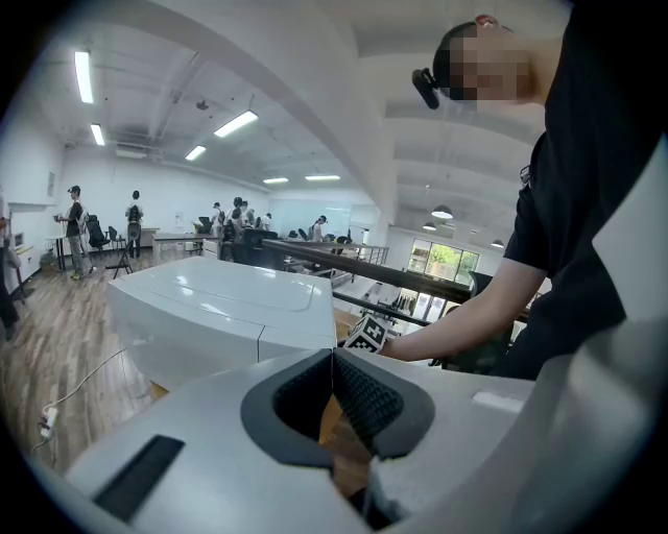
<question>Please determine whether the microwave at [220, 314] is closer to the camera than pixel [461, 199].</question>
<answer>Yes</answer>
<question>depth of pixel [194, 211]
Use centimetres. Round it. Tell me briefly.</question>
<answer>Relative to the camera, pixel [194, 211] sits at a depth of 402 centimetres.</answer>
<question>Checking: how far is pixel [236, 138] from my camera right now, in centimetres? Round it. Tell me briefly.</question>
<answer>From the viewpoint of this photo, pixel [236, 138] is 326 centimetres away.</answer>
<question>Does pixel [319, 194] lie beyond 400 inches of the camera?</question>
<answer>No</answer>
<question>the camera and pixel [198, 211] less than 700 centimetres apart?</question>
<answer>Yes</answer>
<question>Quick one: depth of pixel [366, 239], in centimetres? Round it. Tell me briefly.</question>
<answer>The camera is separated from pixel [366, 239] by 504 centimetres.</answer>
